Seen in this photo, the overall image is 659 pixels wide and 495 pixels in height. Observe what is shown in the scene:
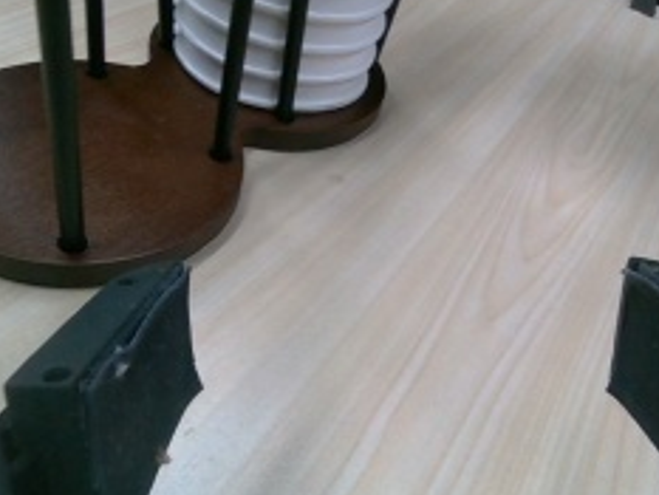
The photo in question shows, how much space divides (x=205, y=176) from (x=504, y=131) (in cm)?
16.4

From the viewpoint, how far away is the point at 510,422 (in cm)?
18.9

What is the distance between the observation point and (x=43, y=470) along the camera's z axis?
68 millimetres

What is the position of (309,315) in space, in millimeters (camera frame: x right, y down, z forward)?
(-6, 22, 200)

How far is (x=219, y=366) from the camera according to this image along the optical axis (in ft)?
0.591

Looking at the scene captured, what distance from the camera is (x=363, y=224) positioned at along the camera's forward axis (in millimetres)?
236

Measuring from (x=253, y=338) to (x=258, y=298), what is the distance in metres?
0.016

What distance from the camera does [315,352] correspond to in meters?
0.191

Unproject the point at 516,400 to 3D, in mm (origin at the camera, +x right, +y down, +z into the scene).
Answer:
(60, 49, 195)

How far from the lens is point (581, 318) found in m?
0.228

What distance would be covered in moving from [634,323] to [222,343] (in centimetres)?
12.4

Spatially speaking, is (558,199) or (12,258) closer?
(12,258)

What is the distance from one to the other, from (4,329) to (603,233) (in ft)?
0.772

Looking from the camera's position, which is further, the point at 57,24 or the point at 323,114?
the point at 323,114

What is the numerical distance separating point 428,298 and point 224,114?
0.311 ft

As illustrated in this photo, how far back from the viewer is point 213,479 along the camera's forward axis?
0.516 ft

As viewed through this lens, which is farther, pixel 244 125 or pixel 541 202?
pixel 541 202

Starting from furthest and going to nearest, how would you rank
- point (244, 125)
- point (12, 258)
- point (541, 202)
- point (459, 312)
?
point (541, 202) > point (244, 125) > point (459, 312) > point (12, 258)

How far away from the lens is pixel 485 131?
30.3 centimetres

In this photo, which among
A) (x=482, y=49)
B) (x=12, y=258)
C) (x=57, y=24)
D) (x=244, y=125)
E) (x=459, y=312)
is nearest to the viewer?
(x=57, y=24)

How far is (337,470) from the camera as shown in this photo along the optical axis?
0.545 ft

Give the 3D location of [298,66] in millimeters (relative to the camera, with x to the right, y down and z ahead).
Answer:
(-11, -68, 231)

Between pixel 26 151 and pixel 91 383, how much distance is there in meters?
0.163
